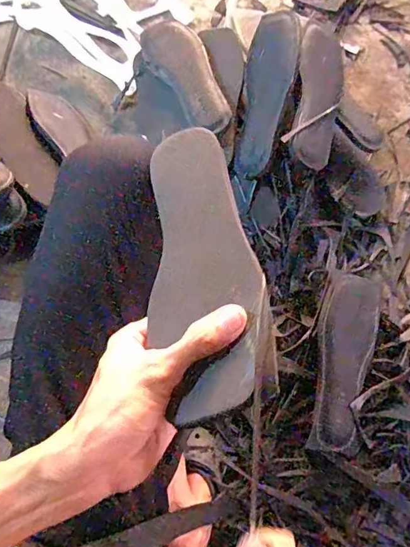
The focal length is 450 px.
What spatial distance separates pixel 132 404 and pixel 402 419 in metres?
0.49

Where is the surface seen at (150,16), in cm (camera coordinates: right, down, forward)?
(-9.9, -47.2, 83.7)

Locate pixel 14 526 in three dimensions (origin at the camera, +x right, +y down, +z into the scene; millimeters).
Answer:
(-119, 158, 282)

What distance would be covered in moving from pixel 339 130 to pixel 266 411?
1.367 feet

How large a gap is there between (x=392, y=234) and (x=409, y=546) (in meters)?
0.44

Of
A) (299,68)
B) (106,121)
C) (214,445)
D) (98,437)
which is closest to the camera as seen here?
(98,437)

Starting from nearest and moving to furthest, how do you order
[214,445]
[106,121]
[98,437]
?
1. [98,437]
2. [214,445]
3. [106,121]

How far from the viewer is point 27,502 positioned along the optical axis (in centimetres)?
28.0

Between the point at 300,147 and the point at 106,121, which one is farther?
the point at 106,121

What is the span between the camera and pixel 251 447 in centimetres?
58.6

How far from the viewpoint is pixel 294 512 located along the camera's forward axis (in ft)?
1.92

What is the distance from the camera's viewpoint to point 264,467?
23.15 inches

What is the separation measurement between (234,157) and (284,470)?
437mm

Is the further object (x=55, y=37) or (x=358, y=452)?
(x=55, y=37)

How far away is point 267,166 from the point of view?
653 millimetres

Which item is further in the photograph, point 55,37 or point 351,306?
point 55,37

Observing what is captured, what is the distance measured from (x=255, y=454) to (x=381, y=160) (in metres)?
0.51

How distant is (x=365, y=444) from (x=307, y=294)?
0.22 m

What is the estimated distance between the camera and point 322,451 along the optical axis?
61.2cm

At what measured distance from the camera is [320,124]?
65.9 centimetres

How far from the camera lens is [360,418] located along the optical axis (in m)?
0.62

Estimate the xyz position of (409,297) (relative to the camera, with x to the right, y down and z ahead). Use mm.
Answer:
(309, 37, 685)

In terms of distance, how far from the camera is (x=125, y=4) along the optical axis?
84.7 cm
